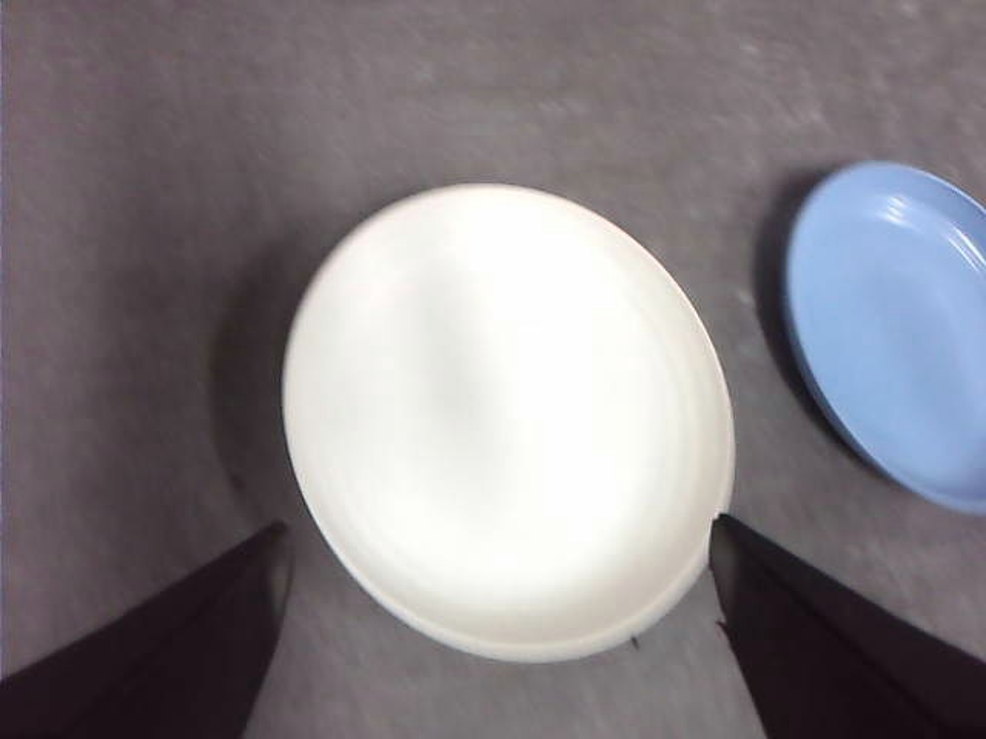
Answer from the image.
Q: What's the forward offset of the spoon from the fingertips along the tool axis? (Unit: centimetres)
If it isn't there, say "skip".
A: skip
Q: Point to the blue plate, then give the depth in centimetres. If it isn't there, say "skip".
A: (902, 330), 41.1 cm
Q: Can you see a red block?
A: No.
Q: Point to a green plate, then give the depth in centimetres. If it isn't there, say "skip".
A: skip
Q: Locate the white plate and estimate the distance from the camera (centimetres). If it isn't there, say "skip".
A: (509, 417), 32.3 cm
